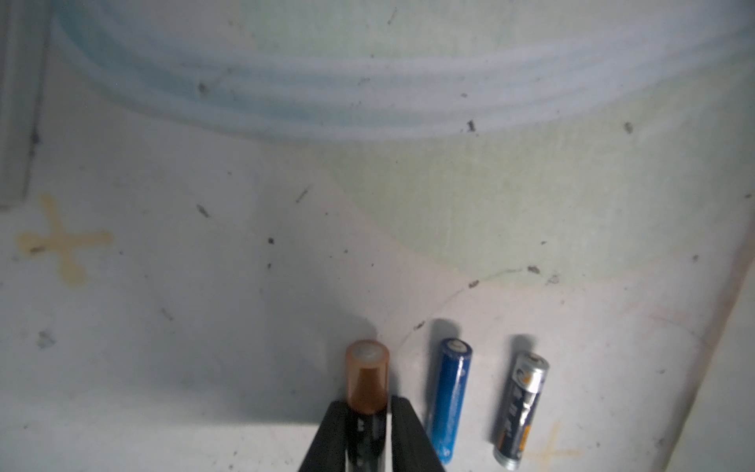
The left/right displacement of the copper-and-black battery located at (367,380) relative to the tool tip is 1 millimetre left.
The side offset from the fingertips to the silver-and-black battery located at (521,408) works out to 53 millimetres right.
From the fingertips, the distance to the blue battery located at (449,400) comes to 27 millimetres.
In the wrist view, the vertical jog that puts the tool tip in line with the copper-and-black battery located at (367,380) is 17 millimetres up.
